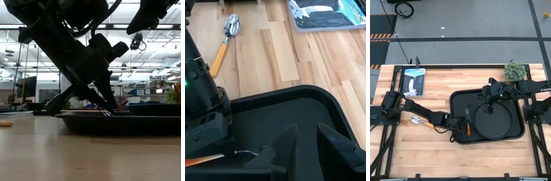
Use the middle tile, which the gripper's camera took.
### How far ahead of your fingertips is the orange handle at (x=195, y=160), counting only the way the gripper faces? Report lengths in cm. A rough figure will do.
12 centimeters.

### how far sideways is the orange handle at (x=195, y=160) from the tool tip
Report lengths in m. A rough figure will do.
Should be 0.16 meters to the left.

